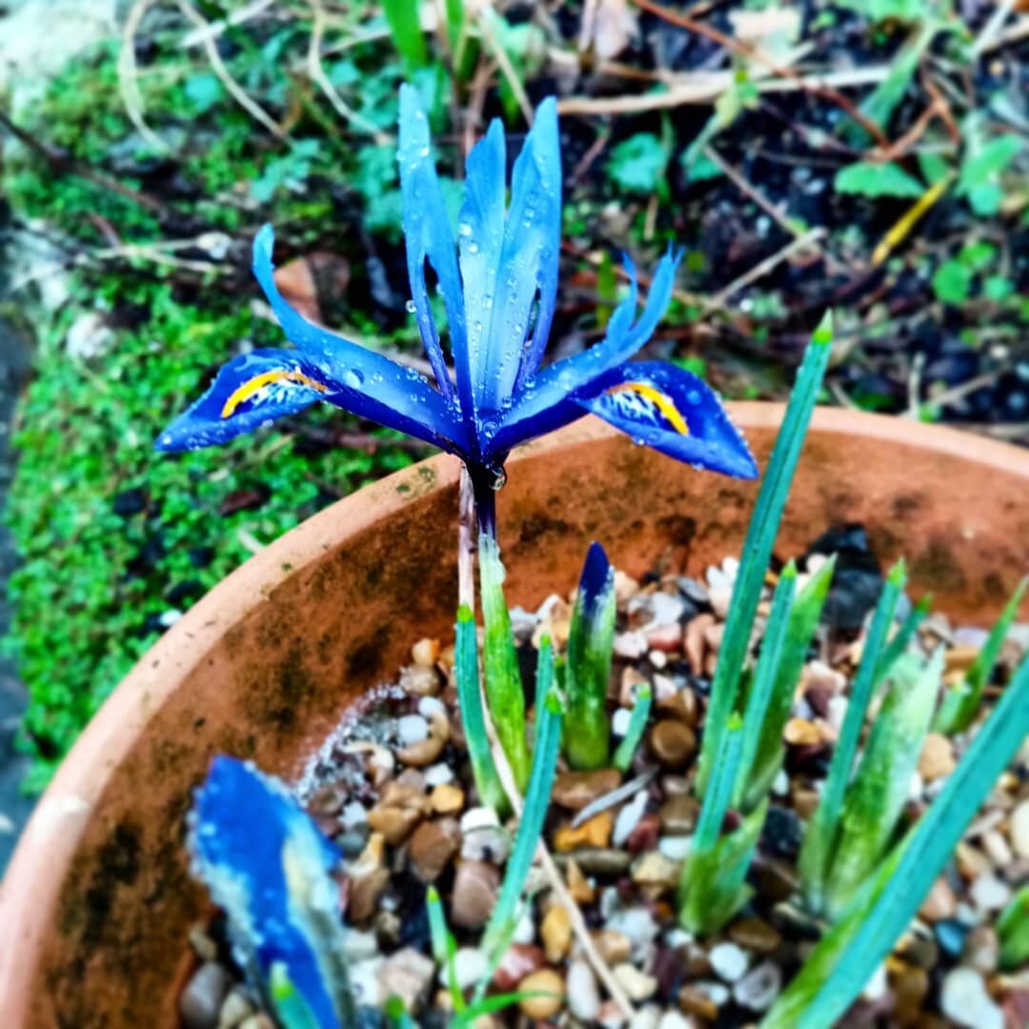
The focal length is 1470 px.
- the iris petal near <432, 242> depth: 16.2cm
- more remote of the pointed green shoot near <762, 547> and the brown pebble near <474, 893>: the brown pebble
- the white pebble near <582, 991> observed depth: 19.1cm
